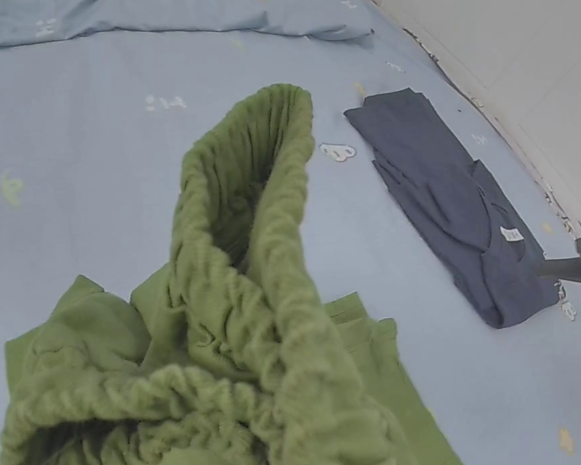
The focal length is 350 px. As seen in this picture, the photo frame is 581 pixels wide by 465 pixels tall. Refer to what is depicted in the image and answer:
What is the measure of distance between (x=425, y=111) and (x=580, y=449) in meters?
0.608

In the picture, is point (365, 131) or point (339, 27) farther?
point (339, 27)

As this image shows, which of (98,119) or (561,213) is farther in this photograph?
(561,213)

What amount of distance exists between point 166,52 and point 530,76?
769 mm

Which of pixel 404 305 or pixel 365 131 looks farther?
pixel 365 131

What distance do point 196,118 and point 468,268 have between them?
384 millimetres

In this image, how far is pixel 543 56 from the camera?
0.668 m

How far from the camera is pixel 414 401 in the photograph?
26.7cm

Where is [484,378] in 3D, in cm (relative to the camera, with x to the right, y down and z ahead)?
(20.8, 15.1, 31.3)

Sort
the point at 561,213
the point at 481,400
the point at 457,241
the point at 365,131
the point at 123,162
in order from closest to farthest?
the point at 481,400 → the point at 123,162 → the point at 457,241 → the point at 365,131 → the point at 561,213

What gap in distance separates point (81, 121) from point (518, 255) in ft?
1.934

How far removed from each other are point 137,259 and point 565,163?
84.6 centimetres

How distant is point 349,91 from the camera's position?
0.599 meters

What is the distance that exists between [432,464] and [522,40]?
939 millimetres

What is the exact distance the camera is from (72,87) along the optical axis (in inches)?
16.44

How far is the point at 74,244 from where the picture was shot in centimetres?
28.7

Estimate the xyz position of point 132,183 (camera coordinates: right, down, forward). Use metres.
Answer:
(-0.156, -0.052, 0.346)

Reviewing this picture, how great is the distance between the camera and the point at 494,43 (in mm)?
778

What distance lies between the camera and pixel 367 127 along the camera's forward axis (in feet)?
1.707

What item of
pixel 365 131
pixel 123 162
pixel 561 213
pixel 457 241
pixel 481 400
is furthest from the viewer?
pixel 561 213

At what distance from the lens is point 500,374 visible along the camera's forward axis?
32.2 centimetres

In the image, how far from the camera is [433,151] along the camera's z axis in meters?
0.544

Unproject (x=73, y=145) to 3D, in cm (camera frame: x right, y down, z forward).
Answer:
(-23.0, -10.0, 35.7)
